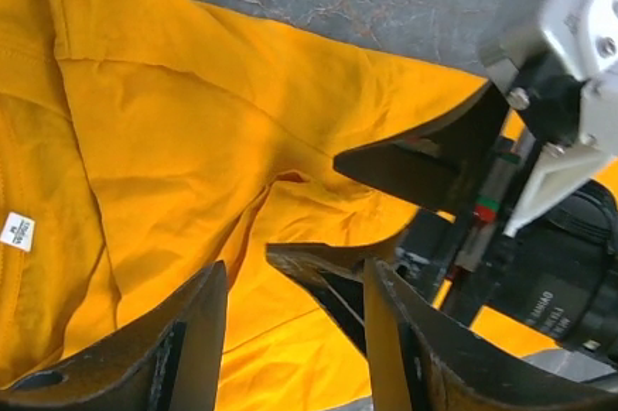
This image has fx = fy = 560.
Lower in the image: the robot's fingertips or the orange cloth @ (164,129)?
In the image, the robot's fingertips appear lower than the orange cloth @ (164,129).
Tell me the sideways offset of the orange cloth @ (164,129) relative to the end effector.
Estimate: 6.3 centimeters to the left.
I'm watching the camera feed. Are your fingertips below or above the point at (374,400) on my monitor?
In the photo, the fingertips are above the point at (374,400).
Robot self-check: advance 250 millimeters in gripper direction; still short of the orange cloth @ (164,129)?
No.
